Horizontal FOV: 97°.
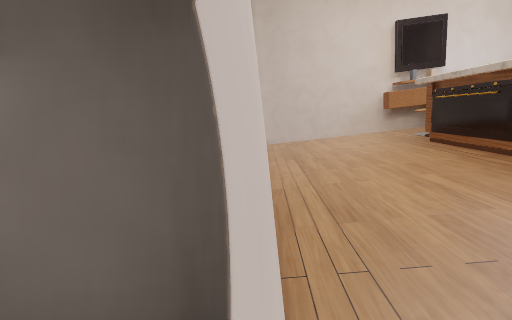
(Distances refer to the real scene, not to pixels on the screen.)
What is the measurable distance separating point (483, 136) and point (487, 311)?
265.0 centimetres

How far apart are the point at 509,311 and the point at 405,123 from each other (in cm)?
512.7

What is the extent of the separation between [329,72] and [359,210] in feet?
13.344

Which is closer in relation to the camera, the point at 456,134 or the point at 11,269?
the point at 11,269

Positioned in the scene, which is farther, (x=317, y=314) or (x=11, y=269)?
(x=317, y=314)

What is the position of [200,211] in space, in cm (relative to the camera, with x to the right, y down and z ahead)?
(-7.9, 7.3, 32.1)

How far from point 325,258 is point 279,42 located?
470.9cm

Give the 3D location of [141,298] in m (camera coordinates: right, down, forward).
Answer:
(-0.084, 0.102, 0.166)

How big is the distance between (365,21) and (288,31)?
5.197 ft

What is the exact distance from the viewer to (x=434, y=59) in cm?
461.5

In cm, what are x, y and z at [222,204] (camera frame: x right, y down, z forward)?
(-6.9, 9.2, 46.5)

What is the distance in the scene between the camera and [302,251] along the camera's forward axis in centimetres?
121.9

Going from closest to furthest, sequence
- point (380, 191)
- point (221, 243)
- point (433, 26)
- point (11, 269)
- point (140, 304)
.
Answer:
point (11, 269), point (140, 304), point (221, 243), point (380, 191), point (433, 26)

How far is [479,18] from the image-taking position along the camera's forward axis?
457.2 cm

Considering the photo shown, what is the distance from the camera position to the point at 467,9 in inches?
178.93

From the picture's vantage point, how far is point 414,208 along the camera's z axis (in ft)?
5.014

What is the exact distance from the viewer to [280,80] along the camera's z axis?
4.938 meters

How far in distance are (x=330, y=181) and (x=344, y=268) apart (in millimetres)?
1278

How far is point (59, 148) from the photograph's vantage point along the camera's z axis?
0.114 meters

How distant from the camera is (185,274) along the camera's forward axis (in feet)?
0.811

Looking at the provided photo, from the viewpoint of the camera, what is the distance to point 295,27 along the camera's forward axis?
4709mm

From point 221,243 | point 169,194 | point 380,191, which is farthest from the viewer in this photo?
point 380,191

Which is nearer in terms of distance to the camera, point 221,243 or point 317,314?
point 221,243
